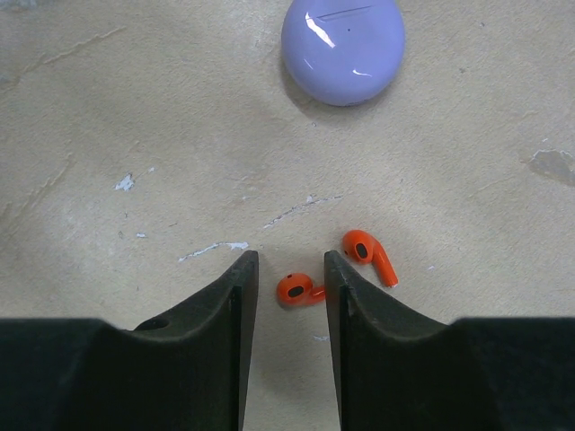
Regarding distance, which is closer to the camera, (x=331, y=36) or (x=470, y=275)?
(x=331, y=36)

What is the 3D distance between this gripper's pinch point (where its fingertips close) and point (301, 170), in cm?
3.8

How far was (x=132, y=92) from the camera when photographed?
14.7 cm

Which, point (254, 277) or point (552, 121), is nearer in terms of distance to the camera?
point (254, 277)

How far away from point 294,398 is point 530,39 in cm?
19.6

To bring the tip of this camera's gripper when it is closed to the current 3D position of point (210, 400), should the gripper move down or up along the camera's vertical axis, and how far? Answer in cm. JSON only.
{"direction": "down", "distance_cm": 1.9}

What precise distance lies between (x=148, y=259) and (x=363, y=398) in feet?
0.371

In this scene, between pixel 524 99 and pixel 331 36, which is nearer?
pixel 331 36

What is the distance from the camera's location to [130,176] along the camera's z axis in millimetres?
148

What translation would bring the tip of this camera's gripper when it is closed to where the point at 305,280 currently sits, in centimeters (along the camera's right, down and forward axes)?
(0.7, 1.0, 0.4)

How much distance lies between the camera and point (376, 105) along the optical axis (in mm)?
155

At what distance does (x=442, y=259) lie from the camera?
0.160m

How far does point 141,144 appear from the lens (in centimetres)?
14.8

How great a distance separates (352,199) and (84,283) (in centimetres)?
12.1

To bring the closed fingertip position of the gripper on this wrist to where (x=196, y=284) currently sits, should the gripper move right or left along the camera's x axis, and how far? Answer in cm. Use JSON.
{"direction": "left", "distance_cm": 4.1}

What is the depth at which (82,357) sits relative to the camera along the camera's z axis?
0.033 m

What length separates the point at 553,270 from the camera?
16.5cm

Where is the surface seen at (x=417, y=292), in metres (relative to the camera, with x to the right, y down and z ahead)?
(0.056, 0.033, 0.160)

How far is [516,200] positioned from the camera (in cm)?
16.2

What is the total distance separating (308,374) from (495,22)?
0.180 metres

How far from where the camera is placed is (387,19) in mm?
135

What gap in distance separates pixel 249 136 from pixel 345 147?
0.042m

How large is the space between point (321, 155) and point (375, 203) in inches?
1.25

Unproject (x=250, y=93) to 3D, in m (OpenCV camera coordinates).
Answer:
(-0.019, -0.054, 0.151)

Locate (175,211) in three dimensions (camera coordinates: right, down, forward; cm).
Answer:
(-5.0, -0.4, 15.0)
